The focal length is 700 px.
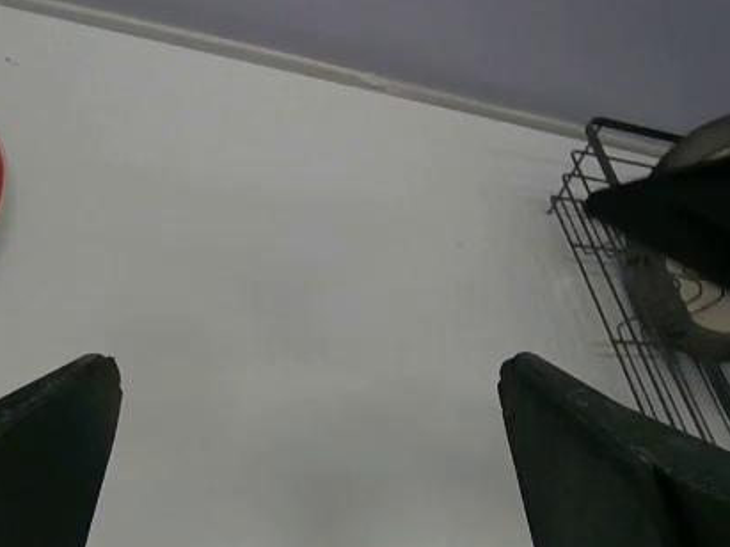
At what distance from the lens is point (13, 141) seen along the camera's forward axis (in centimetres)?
50.4

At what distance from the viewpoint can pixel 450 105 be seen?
2.616 ft

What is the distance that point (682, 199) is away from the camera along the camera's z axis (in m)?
0.30

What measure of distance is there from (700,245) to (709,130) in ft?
1.38

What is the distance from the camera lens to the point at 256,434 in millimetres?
453

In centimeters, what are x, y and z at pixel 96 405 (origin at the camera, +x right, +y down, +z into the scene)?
(-5.4, 2.6, 13.6)

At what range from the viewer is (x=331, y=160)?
0.64m

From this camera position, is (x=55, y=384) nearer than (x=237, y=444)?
Yes

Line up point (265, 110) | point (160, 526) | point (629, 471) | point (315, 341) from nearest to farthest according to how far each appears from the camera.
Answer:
1. point (629, 471)
2. point (160, 526)
3. point (315, 341)
4. point (265, 110)

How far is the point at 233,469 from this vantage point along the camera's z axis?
0.43m

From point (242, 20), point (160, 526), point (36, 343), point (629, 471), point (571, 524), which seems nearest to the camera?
point (629, 471)

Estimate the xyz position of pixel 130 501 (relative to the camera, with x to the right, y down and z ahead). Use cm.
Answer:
(-13.6, 13.3, 39.4)

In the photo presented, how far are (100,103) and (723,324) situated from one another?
0.57 metres

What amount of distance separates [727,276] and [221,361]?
1.025 feet

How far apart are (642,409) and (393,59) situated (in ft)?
1.43

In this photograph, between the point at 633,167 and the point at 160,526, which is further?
the point at 633,167

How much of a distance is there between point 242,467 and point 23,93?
34.1 cm

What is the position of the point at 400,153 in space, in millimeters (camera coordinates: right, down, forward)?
(34, -118, 690)

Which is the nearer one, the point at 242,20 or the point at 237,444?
the point at 237,444

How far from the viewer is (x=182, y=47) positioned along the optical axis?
26.03 inches

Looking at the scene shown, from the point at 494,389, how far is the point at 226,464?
0.23 meters

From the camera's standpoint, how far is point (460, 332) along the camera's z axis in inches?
22.97

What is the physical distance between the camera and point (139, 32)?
25.40 inches
